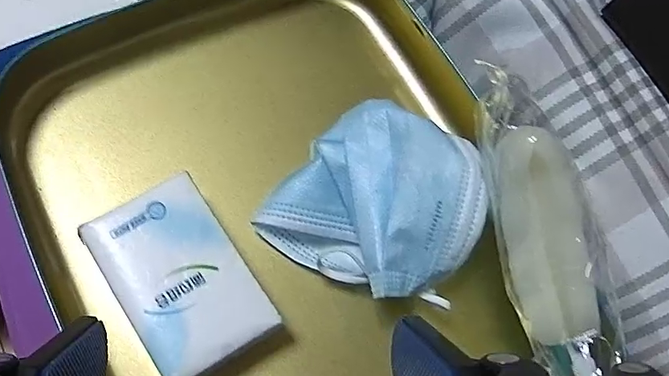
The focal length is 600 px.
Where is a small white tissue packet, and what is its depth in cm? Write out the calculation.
Pixel: (174, 271)
Edges: (134, 198), (228, 358)
Span in the image = √((228 − 134)² + (358 − 198)²) = 186 px
True span ≈ 6.9 cm
Distance = focal length × true span ÷ span in the image = 600 × 6.9 ÷ 186 = 22.3 cm
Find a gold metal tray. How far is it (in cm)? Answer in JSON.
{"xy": [218, 79], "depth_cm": 28.2}
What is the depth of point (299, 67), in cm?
28.6
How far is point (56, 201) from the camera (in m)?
0.254
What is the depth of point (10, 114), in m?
0.255
